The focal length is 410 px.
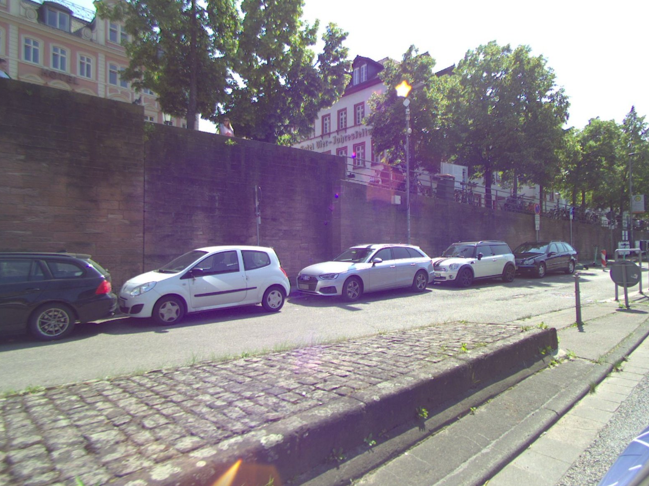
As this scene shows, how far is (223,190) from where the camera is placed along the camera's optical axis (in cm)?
1211

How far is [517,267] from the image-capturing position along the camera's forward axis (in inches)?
649

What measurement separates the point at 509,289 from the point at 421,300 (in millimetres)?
3816

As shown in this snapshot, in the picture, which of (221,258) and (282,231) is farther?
(282,231)

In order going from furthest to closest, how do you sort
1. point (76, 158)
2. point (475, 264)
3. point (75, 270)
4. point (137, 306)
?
point (475, 264), point (76, 158), point (137, 306), point (75, 270)

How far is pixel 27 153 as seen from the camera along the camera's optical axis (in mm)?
9143

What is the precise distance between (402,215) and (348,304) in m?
6.94

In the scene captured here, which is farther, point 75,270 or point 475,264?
point 475,264

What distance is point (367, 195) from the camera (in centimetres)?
1508

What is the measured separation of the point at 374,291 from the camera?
37.3 feet

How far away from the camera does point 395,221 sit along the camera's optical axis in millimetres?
15921

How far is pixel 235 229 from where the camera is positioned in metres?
12.3

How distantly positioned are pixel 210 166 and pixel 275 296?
474 centimetres

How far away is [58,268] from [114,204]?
9.45 ft

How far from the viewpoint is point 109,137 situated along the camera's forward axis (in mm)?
10199

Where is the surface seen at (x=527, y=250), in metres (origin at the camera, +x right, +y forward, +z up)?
(9.09, 18.66, -0.33)

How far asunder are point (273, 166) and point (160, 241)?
14.1 feet

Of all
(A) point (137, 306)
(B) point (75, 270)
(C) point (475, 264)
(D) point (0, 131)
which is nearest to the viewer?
(B) point (75, 270)

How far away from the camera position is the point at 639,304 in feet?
30.8

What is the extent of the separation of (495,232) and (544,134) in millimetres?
6159

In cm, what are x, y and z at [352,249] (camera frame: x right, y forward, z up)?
(85, 1260, -19)

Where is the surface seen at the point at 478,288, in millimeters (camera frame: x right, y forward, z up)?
(4886, 13166, -1391)

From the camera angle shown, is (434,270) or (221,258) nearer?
(221,258)
